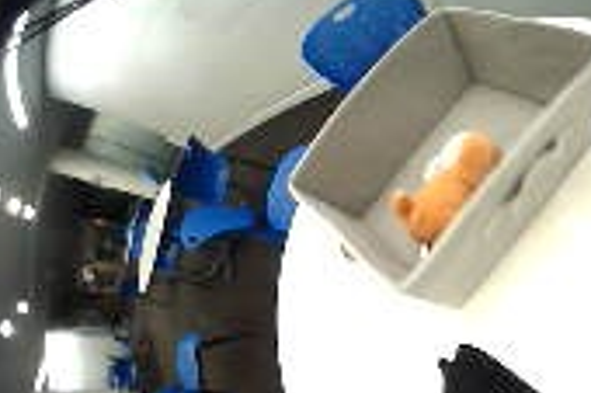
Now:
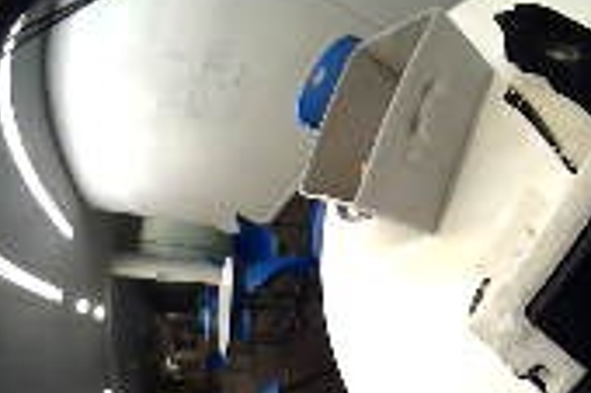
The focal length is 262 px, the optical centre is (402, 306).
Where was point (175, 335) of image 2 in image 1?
[97, 242]
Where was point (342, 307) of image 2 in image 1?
[301, 330]
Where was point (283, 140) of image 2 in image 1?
[270, 66]
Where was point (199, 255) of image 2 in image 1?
[142, 164]
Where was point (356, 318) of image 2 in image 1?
[318, 353]
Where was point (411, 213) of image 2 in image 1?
[445, 296]
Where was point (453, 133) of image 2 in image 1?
[531, 207]
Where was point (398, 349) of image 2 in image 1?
out of view
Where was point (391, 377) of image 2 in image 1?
out of view
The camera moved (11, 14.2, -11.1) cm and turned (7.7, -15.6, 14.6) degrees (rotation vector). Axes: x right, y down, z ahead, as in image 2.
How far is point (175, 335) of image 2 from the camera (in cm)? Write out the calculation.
Match in image 1: (97, 242)
Lens distortion: too large to triangulate
Depth ~ 481.4 cm
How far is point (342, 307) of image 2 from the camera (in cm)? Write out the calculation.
Match in image 1: (301, 330)
Lens distortion: small
With the camera's turn undone = (301, 330) rotated by (-7.7, 15.6, -14.6) degrees = (388, 379)
Disparity in y = 379 - 307 = 72 px
Pixels from centre = 379 - 306 = 73 px
Depth = (focal length * move down - pixels from centre * move ahead) / disparity = (262 * 14.2 - 73 * (-11.1)) / 72 = (3720.4 - (-810.3)) / 72 = 4530.7 / 72 = 62.9 cm
